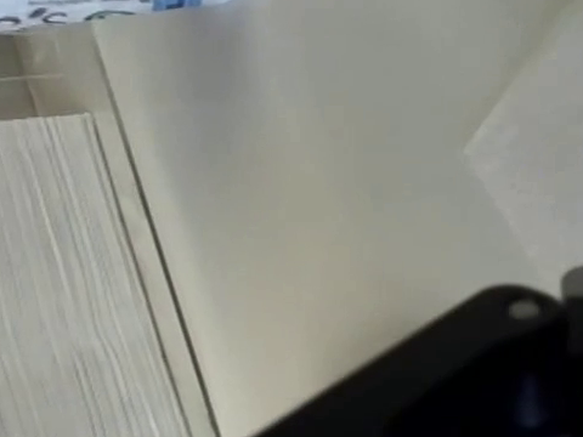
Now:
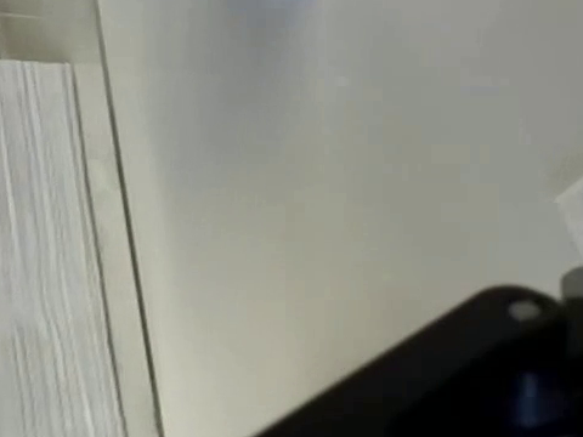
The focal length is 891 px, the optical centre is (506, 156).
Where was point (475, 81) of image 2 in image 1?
[389, 54]
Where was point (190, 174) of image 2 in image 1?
[195, 189]
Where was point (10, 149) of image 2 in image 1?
[46, 196]
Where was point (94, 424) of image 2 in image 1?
[158, 427]
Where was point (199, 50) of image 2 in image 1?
[181, 76]
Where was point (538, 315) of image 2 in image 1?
on the gripper
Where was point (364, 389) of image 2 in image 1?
on the gripper
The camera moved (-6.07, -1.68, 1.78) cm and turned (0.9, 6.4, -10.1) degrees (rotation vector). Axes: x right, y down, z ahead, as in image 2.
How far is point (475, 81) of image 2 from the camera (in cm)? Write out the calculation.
Same point in image 1: (389, 54)
Lens distortion: small
With the camera's turn undone = (389, 54) rotated by (-0.9, -6.4, 10.1) degrees = (306, 38)
Shift in x = 306 - 475 = -169 px
Pixels from centre = 306 - 506 = -200 px
Depth = (focal length * move right - pixels from centre * move ahead) / shift = (891 * (-6.07) - (-200) * 1.78) / (-169) = (-5408.37 - (-356)) / (-169) = -5052.37 / (-169) = 29.9 cm
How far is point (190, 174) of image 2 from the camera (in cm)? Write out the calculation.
Same point in image 1: (195, 189)
Lens distortion: small
With the camera's turn undone = (195, 189) rotated by (-0.9, -6.4, 10.1) degrees = (76, 138)
Shift in x = 76 - 190 = -114 px
Pixels from centre = 76 - 506 = -430 px
Depth = (focal length * move right - pixels from centre * move ahead) / shift = (891 * (-6.07) - (-430) * 1.78) / (-114) = (-5408.37 - (-765.4)) / (-114) = -4642.97 / (-114) = 40.7 cm
